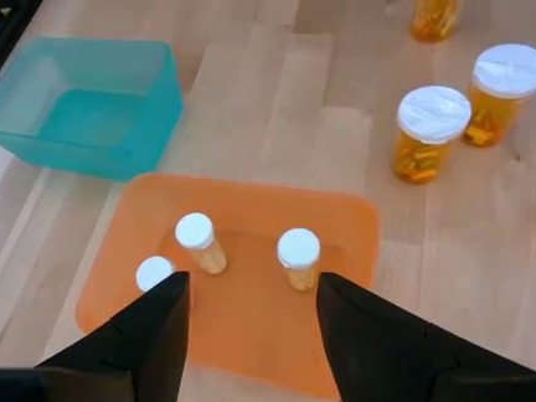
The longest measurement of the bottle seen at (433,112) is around 8cm.
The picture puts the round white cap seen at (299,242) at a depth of 26cm.
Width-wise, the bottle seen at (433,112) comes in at 4cm.
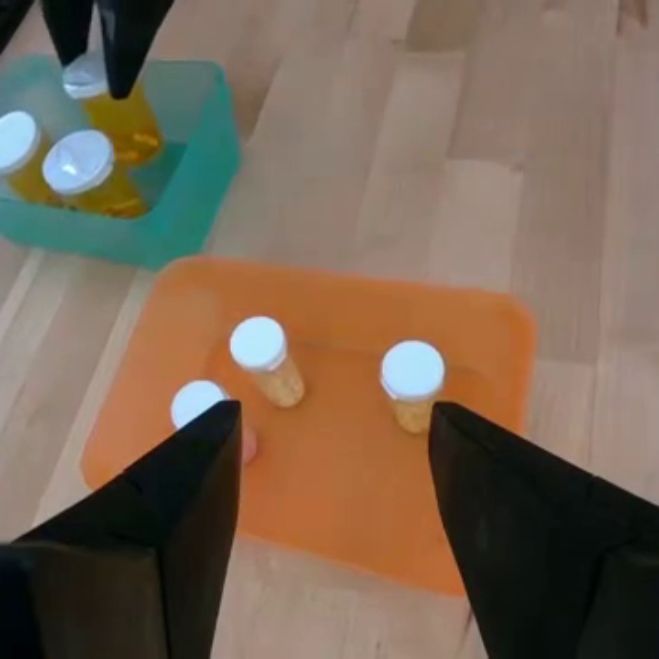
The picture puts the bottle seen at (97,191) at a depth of 37cm.
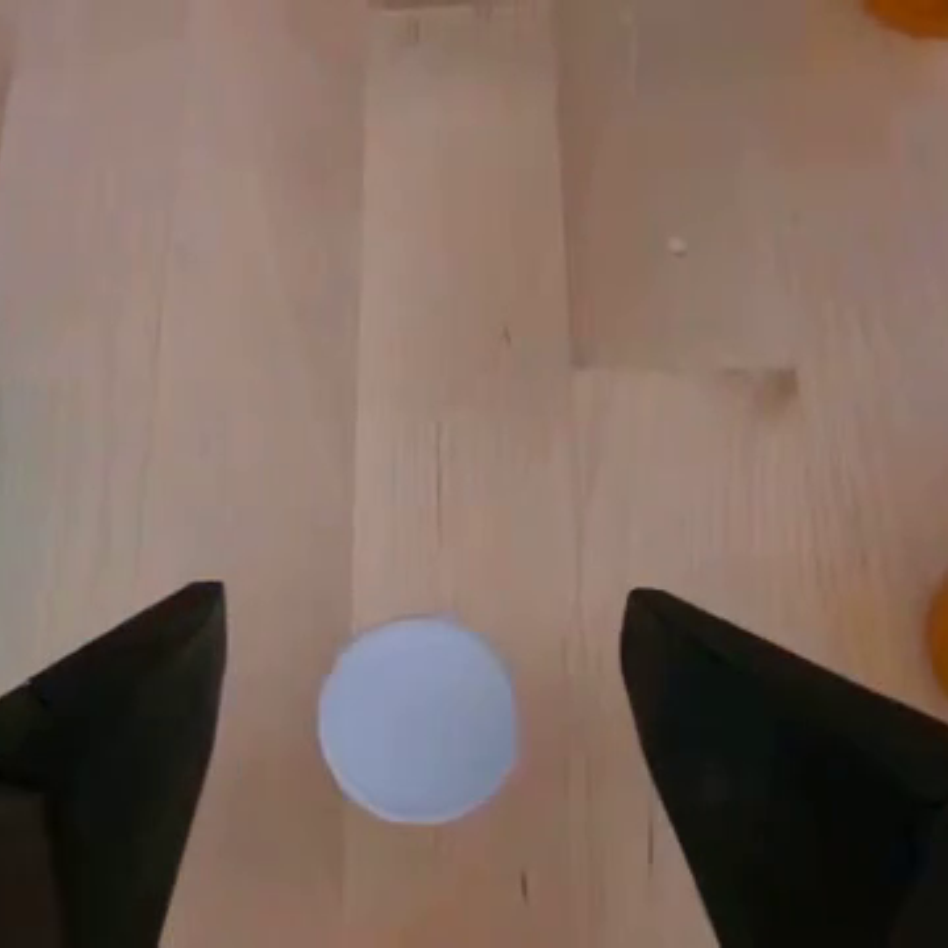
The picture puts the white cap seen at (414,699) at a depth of 11cm.
